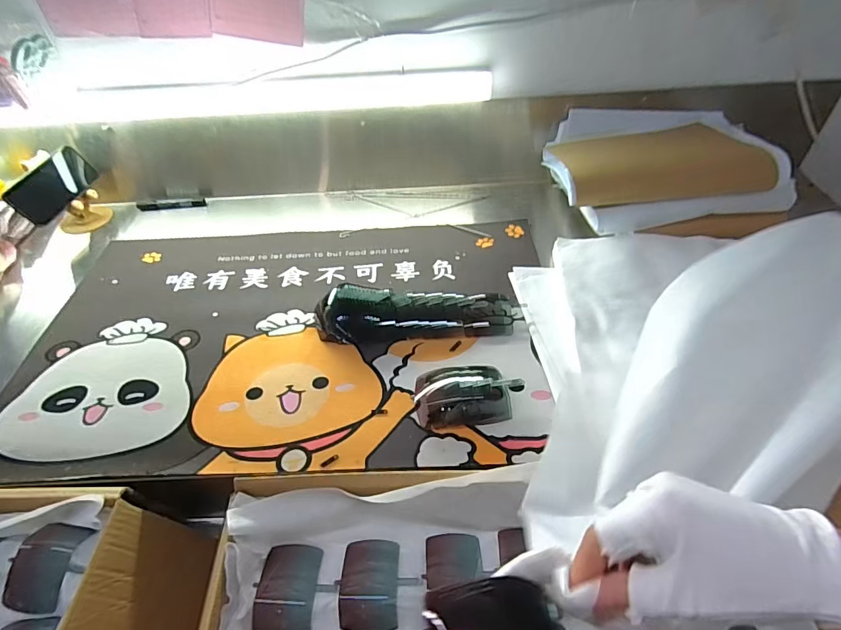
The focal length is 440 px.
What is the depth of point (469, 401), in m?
0.565
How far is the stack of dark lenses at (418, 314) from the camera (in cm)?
66.2
